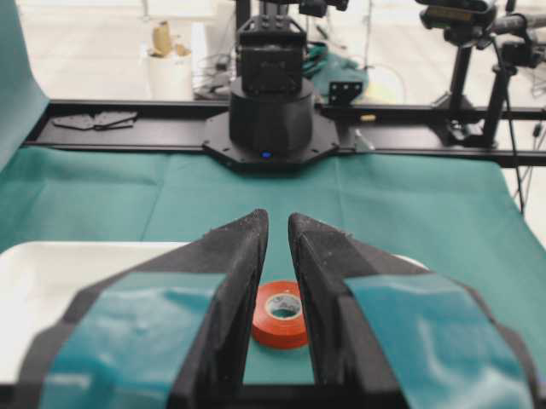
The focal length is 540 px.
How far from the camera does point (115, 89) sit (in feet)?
10.406

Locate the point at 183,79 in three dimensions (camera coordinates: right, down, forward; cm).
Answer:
(-47.2, -72.2, 321.4)

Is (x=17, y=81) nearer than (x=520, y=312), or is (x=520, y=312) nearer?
(x=520, y=312)

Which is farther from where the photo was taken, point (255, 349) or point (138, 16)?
point (138, 16)

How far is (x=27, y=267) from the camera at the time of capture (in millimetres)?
537

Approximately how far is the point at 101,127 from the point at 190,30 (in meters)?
3.217

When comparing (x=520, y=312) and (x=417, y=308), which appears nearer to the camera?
(x=417, y=308)

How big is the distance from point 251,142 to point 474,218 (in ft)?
1.057

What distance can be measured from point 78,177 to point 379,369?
0.737 metres

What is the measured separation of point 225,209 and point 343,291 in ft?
1.986

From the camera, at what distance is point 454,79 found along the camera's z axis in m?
0.903

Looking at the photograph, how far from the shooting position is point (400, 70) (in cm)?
370.8

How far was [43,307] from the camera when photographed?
0.531 metres

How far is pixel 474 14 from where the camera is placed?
0.626 m

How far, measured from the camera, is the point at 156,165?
790 mm

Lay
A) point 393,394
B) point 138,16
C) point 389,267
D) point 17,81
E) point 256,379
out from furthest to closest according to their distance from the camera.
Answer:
point 138,16 → point 17,81 → point 256,379 → point 389,267 → point 393,394

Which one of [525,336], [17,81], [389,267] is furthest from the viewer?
[17,81]

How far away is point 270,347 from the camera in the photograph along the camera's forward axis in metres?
0.497

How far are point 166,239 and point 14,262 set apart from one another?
173 millimetres

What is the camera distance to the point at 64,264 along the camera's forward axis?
546mm

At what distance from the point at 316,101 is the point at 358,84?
0.257ft

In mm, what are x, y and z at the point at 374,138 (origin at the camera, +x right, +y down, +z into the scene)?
(178, -101, 870)

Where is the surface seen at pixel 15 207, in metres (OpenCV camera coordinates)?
(-0.315, 0.008, 0.688)
